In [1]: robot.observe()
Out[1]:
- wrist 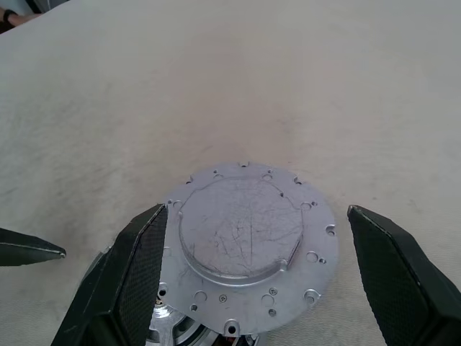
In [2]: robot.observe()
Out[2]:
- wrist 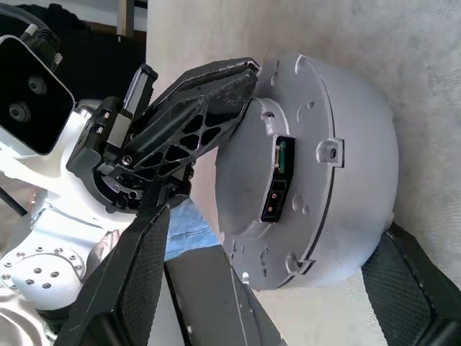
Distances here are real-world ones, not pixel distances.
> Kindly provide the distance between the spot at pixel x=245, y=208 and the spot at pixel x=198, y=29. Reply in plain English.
The spot at pixel x=245, y=208 and the spot at pixel x=198, y=29 are 24 centimeters apart.
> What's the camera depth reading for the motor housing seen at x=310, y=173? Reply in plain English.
Relative to the camera, the motor housing seen at x=310, y=173 sits at a depth of 8 centimeters.
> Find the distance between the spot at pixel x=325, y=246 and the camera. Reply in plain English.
The depth of the spot at pixel x=325, y=246 is 7 centimeters.
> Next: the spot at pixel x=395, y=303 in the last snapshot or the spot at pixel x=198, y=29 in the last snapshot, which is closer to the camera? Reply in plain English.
Comparing how far the spot at pixel x=395, y=303 in the last snapshot and the spot at pixel x=198, y=29 in the last snapshot are from the camera, the nearer is the spot at pixel x=395, y=303 in the last snapshot.
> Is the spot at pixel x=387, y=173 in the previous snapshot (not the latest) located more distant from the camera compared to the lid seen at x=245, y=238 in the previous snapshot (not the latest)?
yep
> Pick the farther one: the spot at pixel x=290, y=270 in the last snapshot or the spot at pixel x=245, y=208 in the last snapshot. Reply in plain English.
Between the spot at pixel x=290, y=270 in the last snapshot and the spot at pixel x=245, y=208 in the last snapshot, the more distant from the lens is the spot at pixel x=245, y=208 in the last snapshot.
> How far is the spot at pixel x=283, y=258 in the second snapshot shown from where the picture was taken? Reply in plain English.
The distance from the camera to the spot at pixel x=283, y=258 in the second snapshot shown is 8 centimeters.
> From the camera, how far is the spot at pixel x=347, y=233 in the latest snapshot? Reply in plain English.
Looking through the camera, the spot at pixel x=347, y=233 in the latest snapshot is about 8 centimeters away.
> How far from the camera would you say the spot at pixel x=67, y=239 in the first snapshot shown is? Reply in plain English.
The distance from the camera to the spot at pixel x=67, y=239 in the first snapshot shown is 19 centimeters.
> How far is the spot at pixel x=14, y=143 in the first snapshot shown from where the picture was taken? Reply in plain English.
The picture puts the spot at pixel x=14, y=143 in the first snapshot shown at a depth of 29 centimeters.
